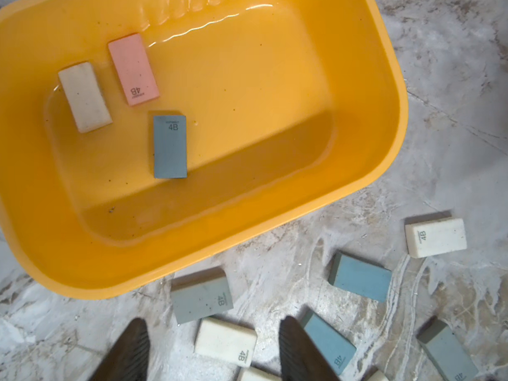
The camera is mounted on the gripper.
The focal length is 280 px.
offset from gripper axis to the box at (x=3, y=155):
12cm to the left; 2cm up
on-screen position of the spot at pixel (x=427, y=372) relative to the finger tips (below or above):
below
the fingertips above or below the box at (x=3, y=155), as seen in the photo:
below
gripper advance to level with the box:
9cm
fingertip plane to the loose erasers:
7cm
